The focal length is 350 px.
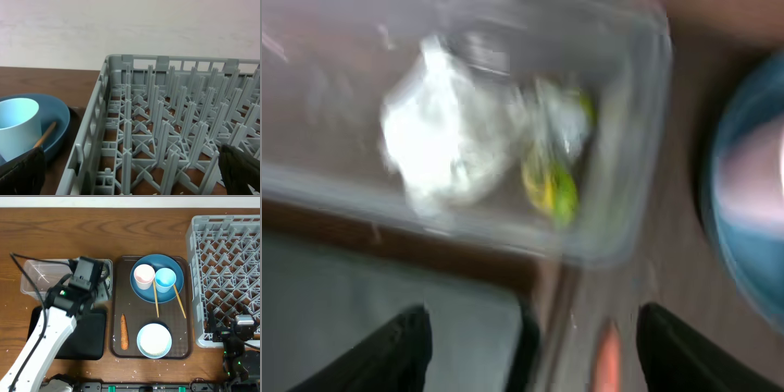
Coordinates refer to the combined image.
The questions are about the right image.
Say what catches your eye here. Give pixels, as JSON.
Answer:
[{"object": "crumpled wrapper", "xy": [485, 142]}]

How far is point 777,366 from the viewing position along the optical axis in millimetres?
274

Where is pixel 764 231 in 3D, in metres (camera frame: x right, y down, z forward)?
(0.193, 0.028, 0.276)

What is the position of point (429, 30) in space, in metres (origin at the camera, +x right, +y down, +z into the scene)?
(-0.067, -0.118, 0.252)

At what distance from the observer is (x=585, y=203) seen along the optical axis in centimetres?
24.3

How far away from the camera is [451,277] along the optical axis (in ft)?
0.852

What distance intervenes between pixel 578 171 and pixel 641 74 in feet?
0.294

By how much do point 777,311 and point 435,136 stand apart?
0.243m

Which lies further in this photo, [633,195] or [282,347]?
[282,347]

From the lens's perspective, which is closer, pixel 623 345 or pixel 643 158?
pixel 643 158

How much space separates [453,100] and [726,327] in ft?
0.865

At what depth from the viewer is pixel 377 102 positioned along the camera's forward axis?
0.260 m

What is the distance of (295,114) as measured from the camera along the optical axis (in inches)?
10.05

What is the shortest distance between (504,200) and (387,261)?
0.096 meters

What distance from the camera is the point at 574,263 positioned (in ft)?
0.868

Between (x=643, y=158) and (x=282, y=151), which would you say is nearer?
(x=643, y=158)

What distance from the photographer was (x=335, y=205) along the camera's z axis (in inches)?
10.09

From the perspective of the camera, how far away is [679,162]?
27.5 centimetres
